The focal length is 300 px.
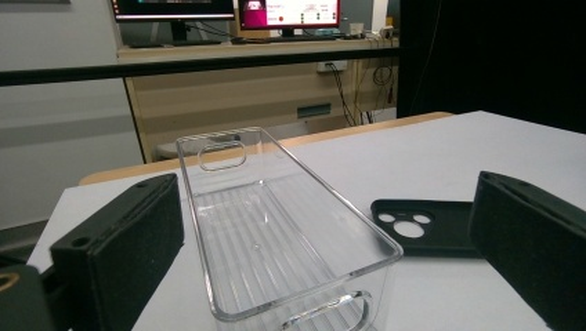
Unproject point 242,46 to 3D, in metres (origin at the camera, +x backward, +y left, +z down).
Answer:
(-1.419, 0.246, -0.567)

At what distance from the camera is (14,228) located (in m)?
1.241

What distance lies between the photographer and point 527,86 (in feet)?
3.780

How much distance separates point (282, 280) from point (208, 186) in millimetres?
181

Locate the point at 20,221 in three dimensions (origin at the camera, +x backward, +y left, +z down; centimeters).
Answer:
(-124.7, 115.0, 23.5)

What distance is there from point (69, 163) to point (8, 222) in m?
0.347

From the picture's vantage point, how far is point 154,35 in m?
1.853

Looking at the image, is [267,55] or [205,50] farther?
[205,50]

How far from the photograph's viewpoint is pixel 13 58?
1.050m

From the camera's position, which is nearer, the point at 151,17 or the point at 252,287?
the point at 252,287

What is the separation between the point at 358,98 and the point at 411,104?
0.335 metres

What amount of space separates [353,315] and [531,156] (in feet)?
1.429

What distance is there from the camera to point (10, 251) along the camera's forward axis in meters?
1.233

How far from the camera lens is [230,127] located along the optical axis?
1.533 metres

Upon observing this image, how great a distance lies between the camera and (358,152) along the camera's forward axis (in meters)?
0.479

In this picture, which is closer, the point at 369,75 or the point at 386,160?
the point at 386,160

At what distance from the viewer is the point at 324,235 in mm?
245

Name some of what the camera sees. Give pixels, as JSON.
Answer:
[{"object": "clear plastic tray", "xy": [277, 233]}]
